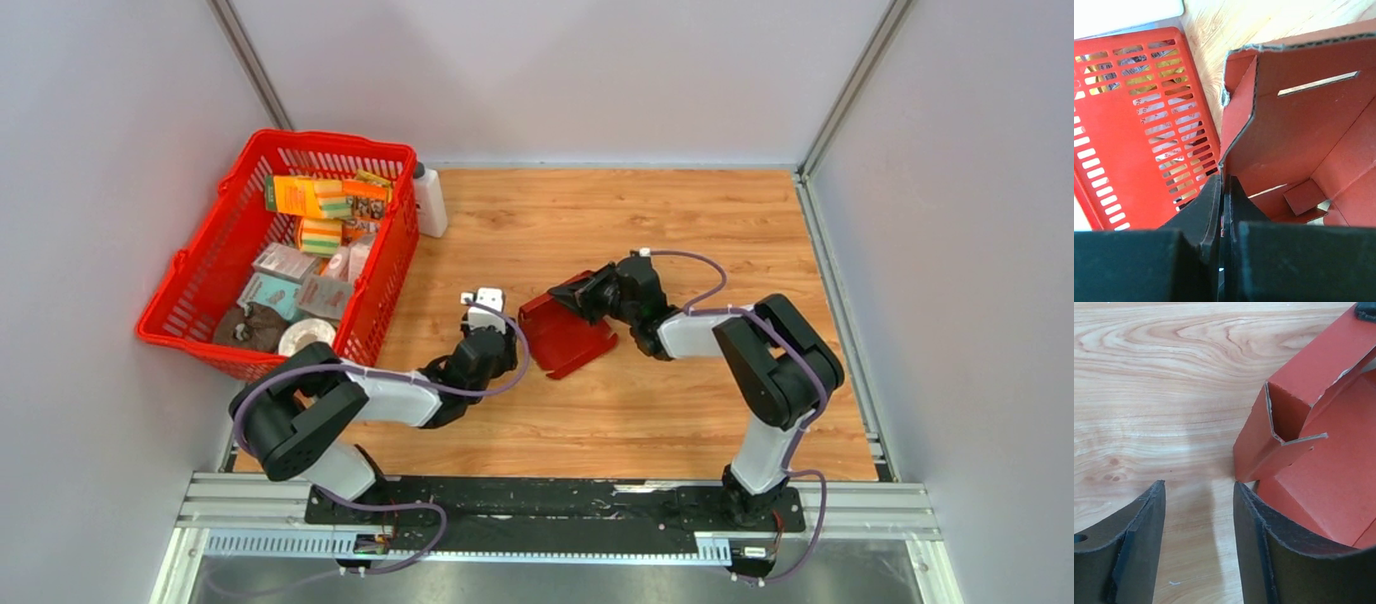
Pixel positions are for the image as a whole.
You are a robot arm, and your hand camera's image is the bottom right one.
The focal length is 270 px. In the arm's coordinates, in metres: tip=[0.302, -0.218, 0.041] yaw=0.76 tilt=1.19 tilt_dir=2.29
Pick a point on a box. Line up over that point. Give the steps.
Box: pixel (1357, 453)
Going straight down, the gripper lands at: (1193, 496)
Error right in the picture ≈ 0.117 m
Error up in the picture ≈ 0.033 m
Picture right, in the arm's axes = (cos(yaw), sin(yaw)) = (cos(0.76), sin(0.76)) = (0.725, 0.689)
Picture up, in the arm's axes = (-sin(yaw), cos(yaw)) = (-0.689, 0.725)
Move = error right × picture right + error up × picture up = 0.117 × (0.725, 0.689) + 0.033 × (-0.689, 0.725) = (0.062, 0.105) m
Target = tip + move = (0.302, -0.218) + (0.062, 0.105) = (0.364, -0.113) m
Distance to move = √(0.062² + 0.105²) = 0.122 m
Already lined up (within 0.02 m)? 0.122 ≥ 0.02, so no
